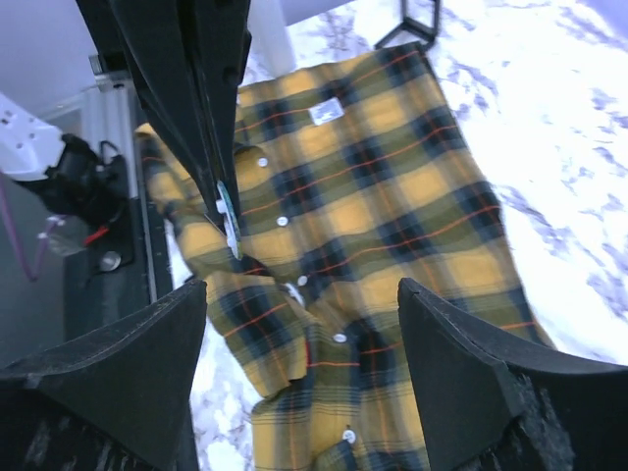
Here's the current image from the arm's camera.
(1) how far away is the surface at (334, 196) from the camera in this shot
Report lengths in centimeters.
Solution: About 51.8 centimeters from the camera.
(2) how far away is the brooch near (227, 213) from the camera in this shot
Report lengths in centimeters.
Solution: About 19.7 centimeters from the camera.
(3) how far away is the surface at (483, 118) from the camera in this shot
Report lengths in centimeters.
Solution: About 53.1 centimeters from the camera.
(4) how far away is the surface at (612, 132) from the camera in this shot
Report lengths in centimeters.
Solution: About 48.7 centimeters from the camera.
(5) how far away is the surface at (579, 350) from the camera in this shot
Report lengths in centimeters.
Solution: About 39.8 centimeters from the camera.
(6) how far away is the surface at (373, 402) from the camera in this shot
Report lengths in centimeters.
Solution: About 37.7 centimeters from the camera.
